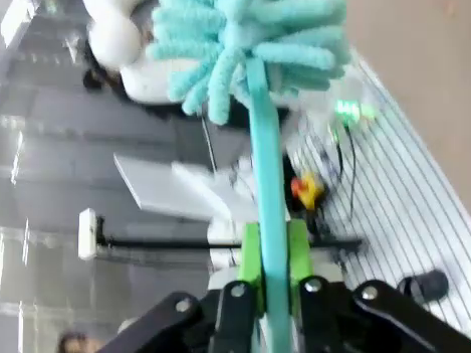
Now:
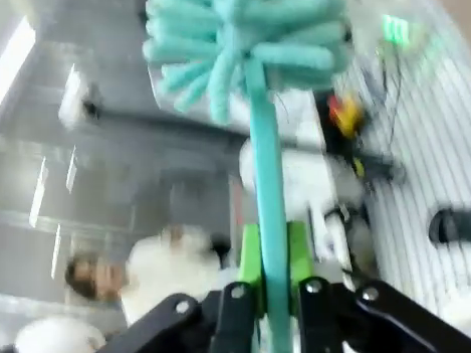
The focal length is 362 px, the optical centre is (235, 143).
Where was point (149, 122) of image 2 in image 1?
[152, 244]
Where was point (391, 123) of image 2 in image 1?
[349, 200]
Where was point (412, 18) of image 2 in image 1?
[362, 101]
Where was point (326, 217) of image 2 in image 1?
hidden
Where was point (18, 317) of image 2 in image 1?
out of view
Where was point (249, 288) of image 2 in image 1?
on the gripper
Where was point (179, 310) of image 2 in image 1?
on the gripper
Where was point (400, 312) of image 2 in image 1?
on the gripper
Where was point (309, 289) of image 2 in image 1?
on the gripper
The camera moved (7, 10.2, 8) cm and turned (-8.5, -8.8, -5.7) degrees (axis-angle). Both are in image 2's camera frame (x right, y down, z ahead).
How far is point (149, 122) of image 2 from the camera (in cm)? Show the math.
Same point in image 1: (152, 244)
Lens distortion: too large to triangulate
Depth by eye: about 52.7 cm
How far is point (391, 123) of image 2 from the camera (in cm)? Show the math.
Same point in image 1: (349, 200)
Lens distortion: too large to triangulate
Depth by eye: about 85.1 cm
